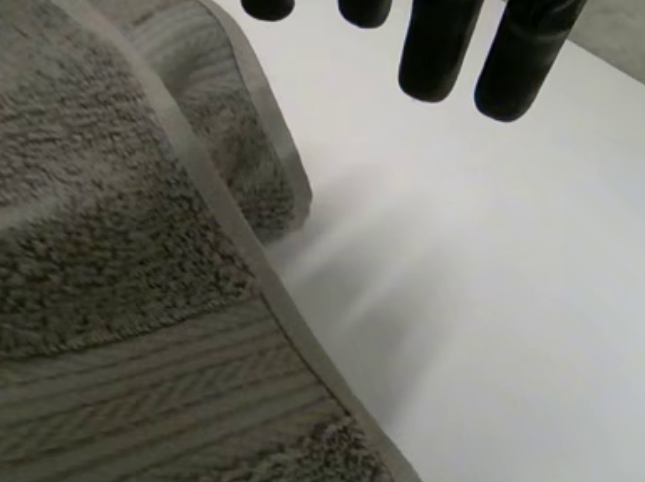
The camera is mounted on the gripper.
| the spot at (x=592, y=87)–the spot at (x=582, y=64) distance (cm) | 3.9 |
| the spot at (x=614, y=67)–the spot at (x=528, y=129) distance (cm) | 20.2 |
| the spot at (x=614, y=67) observed depth (cm) | 58.4 |
| camera-to-spot at (x=582, y=64) distance (cm) | 56.1 |
| depth of the spot at (x=528, y=129) (cm) | 43.3 |
| the spot at (x=592, y=87) distance to camera (cm) | 53.1 |
